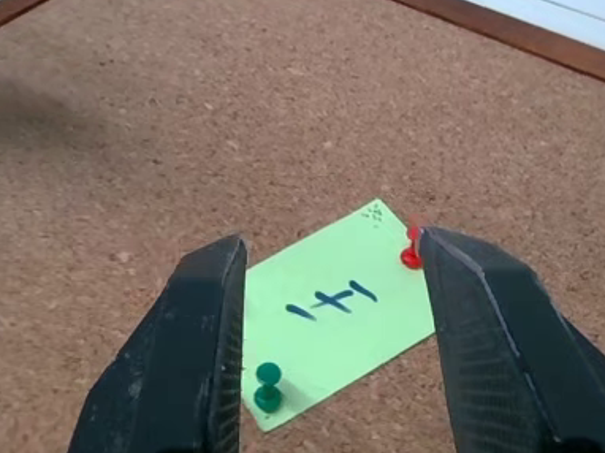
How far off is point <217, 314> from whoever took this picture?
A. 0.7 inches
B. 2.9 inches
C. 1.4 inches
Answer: B. 2.9 inches
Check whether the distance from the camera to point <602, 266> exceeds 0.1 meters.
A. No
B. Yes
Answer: B. Yes
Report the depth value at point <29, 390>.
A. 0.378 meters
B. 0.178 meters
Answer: B. 0.178 meters
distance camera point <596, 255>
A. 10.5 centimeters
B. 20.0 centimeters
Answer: B. 20.0 centimeters
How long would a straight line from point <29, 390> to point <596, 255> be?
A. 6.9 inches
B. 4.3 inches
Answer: A. 6.9 inches
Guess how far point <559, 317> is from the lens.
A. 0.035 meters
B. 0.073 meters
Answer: B. 0.073 meters
